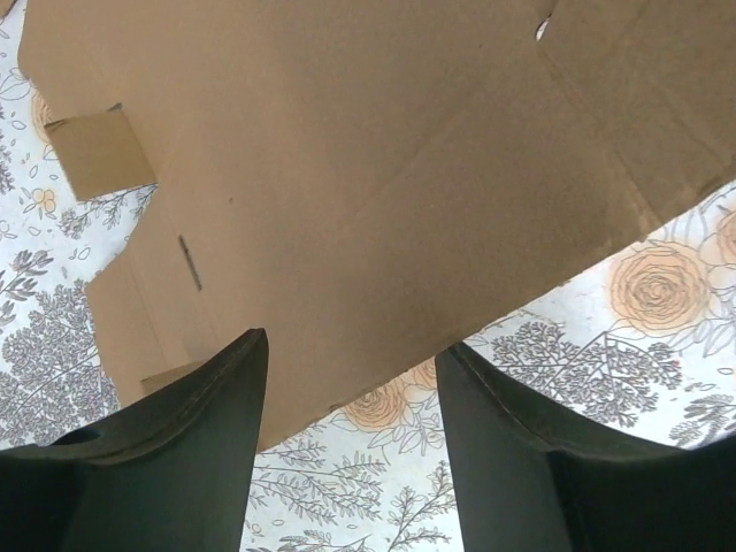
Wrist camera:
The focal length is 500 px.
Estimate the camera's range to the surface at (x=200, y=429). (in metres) 0.090 metres
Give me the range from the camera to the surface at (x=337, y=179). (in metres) 0.195 metres
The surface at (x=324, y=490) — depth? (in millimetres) 283 millimetres
